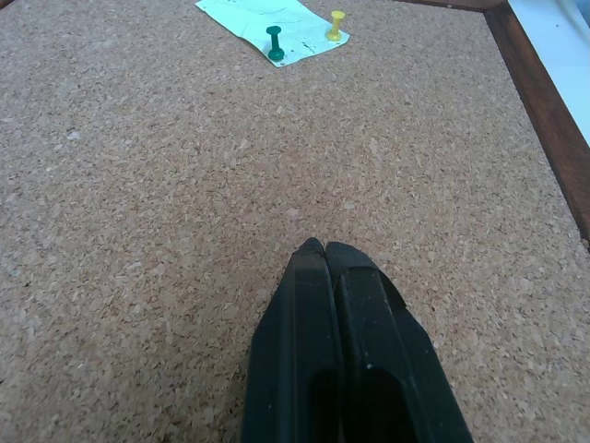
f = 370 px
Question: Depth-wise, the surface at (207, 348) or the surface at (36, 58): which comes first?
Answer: the surface at (207, 348)

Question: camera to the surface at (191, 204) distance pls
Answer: 116mm

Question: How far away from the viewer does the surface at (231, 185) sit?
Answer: 122mm

